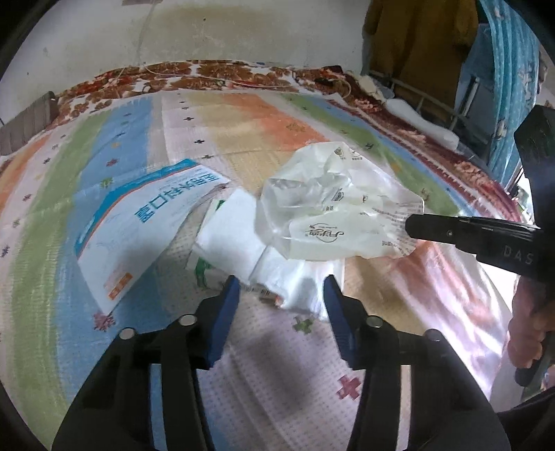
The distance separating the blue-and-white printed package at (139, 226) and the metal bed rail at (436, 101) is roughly 1149 mm.
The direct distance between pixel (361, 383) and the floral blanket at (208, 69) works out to 928 mm.
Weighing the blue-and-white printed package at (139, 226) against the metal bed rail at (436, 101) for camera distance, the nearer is the blue-and-white printed package.
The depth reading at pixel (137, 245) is 135 mm.
